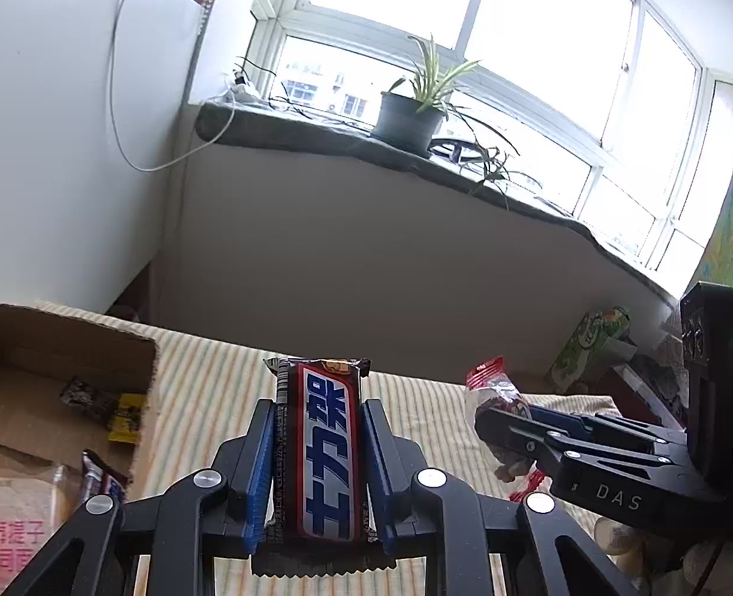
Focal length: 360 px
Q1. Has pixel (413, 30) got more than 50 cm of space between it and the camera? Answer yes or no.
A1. yes

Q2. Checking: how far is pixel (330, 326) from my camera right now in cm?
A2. 82.0

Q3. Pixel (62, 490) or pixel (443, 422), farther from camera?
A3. pixel (443, 422)

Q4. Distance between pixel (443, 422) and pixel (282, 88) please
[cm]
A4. 133.4

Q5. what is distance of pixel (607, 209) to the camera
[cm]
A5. 161.1

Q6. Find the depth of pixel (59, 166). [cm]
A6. 26.2

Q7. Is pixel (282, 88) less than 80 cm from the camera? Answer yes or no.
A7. no

